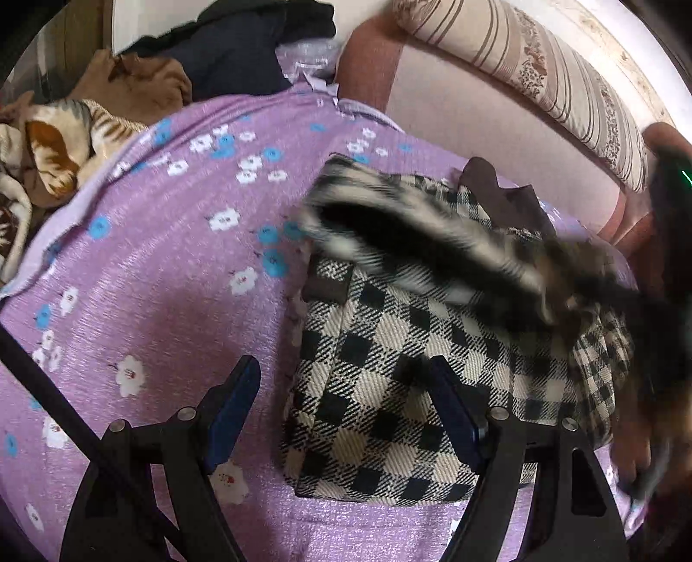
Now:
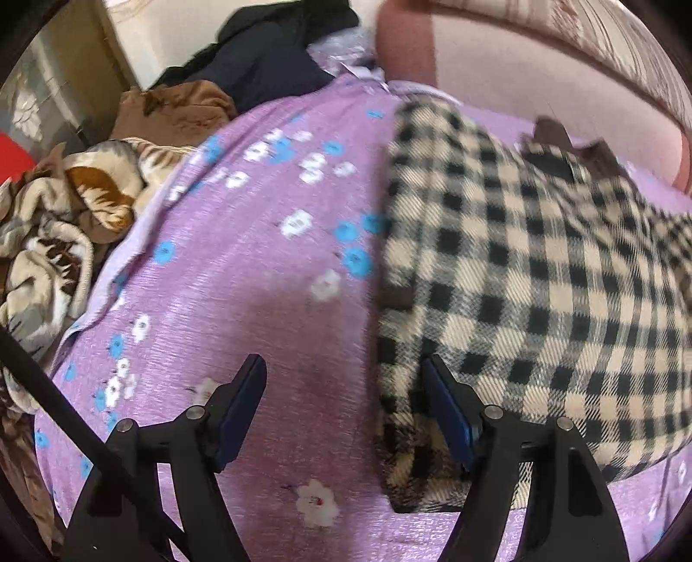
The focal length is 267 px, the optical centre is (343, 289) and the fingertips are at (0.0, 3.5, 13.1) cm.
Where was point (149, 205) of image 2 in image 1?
[94, 176]
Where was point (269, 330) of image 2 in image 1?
[189, 315]
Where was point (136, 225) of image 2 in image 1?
[78, 195]
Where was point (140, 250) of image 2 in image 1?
[77, 221]
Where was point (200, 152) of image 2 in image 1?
[150, 133]
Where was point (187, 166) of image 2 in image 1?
[135, 144]
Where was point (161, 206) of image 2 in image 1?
[104, 180]
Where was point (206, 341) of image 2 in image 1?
[131, 320]
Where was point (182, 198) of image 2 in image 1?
[124, 176]
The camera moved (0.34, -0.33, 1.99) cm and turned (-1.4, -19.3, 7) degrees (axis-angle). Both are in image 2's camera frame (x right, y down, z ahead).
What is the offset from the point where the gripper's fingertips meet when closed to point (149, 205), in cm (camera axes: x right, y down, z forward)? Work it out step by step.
Match in image 1: (94, 176)
Lens distortion: too large to triangulate
Depth by eye ≈ 20.2 cm
Right of the camera ≈ -19.1 cm
Down from the camera ≈ -8.3 cm
Offset = (right, down, depth) - fingertips = (-19.1, -8.3, 20.2) - (0.0, 3.5, 13.1) = (-19.1, -11.8, 7.1) cm
Between the fingers? no
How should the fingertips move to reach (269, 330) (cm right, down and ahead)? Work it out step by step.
Match in image 1: (189, 315)
Lens distortion: too large to triangulate
Depth by eye ≈ 15.9 cm
Right of the camera ≈ -4.6 cm
Down from the camera ≈ 2.5 cm
Offset = (right, down, depth) - fingertips = (-4.6, 2.5, 15.9) - (0.0, 3.5, 13.1) = (-4.6, -1.0, 2.8) cm
Between the fingers? no
